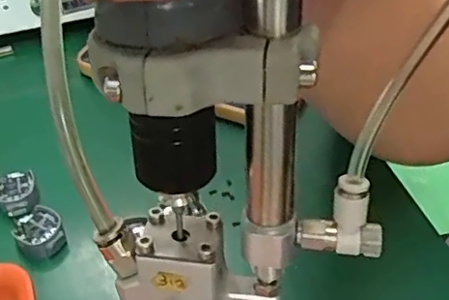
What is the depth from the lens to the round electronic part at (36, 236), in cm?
31.5
